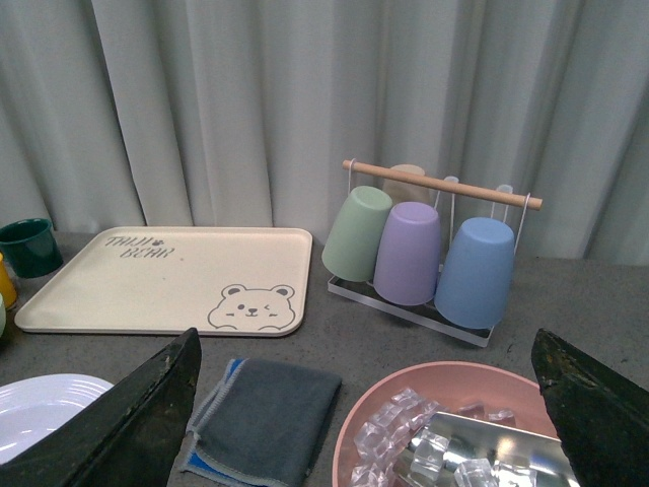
Q1. Up-down offset from the TCP line to the pink bowl at <354, 427>, per the wrist camera, in m? Leave out the unit. Positive means up.
A1. -0.193

